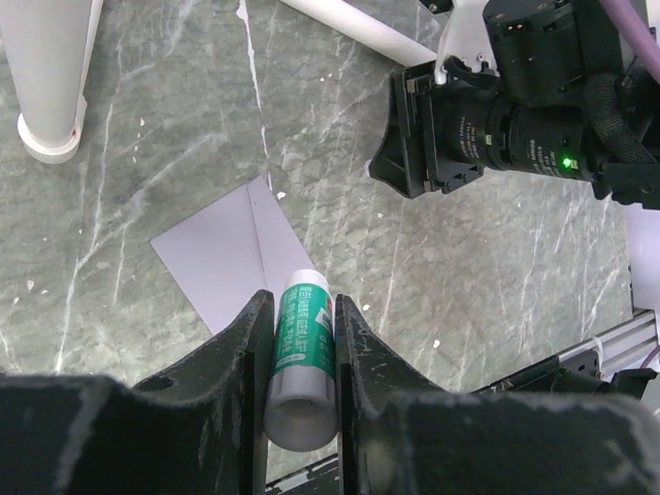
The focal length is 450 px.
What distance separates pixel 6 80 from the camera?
0.992ft

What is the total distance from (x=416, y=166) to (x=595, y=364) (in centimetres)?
49.7

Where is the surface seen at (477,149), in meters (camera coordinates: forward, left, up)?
(0.312, -0.104, 0.069)

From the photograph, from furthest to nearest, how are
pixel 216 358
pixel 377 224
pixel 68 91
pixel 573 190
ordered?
pixel 573 190 → pixel 377 224 → pixel 68 91 → pixel 216 358

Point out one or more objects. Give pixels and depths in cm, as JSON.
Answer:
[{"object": "glue stick", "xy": [302, 352], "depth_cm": 12.3}]

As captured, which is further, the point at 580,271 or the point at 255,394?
the point at 580,271

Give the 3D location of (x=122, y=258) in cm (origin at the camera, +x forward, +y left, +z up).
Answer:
(33.8, 15.9, -0.8)

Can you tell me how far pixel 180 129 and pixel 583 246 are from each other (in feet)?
1.895

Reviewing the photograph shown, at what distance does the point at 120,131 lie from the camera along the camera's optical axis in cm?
33.8

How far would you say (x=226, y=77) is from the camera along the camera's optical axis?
0.381 metres

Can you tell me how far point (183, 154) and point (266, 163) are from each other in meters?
0.073

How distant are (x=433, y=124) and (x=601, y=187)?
0.396 feet

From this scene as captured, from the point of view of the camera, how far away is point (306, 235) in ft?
1.374

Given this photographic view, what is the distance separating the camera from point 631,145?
226 mm

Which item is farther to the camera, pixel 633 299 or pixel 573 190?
pixel 633 299

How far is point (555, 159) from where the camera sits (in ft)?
0.882

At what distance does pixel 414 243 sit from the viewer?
485mm

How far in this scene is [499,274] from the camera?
55.5cm
